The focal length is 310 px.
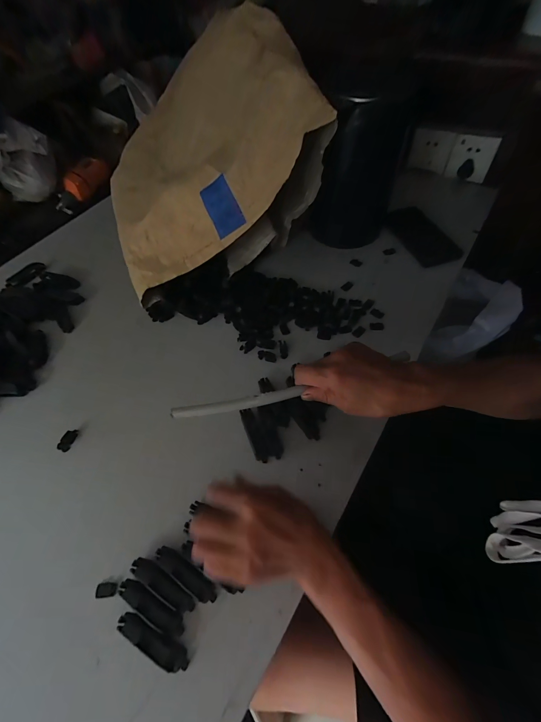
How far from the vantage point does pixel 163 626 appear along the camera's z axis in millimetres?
300

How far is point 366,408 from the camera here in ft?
0.996

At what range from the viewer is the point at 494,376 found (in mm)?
323

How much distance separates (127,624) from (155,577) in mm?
42

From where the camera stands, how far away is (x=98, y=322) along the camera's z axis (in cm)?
53.8

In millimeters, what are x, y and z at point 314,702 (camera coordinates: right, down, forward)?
(51, 389, 352)

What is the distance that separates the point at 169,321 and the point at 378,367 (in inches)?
14.09

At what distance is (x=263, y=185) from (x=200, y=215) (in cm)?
11.6

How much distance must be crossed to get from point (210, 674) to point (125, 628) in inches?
3.56

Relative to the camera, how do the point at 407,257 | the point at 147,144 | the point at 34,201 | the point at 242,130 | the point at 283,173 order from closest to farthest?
the point at 283,173 → the point at 242,130 → the point at 407,257 → the point at 147,144 → the point at 34,201

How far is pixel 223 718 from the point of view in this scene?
0.273 metres

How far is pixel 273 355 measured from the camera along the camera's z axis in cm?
46.8

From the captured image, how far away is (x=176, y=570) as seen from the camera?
0.321 metres

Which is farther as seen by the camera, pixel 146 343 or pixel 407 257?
pixel 407 257

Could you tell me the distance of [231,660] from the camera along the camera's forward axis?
0.293m

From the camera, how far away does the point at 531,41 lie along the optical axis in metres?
0.496

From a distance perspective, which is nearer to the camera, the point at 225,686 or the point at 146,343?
the point at 225,686

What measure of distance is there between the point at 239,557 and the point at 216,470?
129 mm

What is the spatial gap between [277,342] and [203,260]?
18.5 centimetres

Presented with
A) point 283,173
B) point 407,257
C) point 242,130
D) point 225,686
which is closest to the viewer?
point 225,686

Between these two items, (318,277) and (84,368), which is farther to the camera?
(318,277)

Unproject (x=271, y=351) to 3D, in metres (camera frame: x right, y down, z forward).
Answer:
(0.001, -0.015, 0.473)

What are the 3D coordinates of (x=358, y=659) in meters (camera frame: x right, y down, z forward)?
(0.075, 0.255, 0.265)
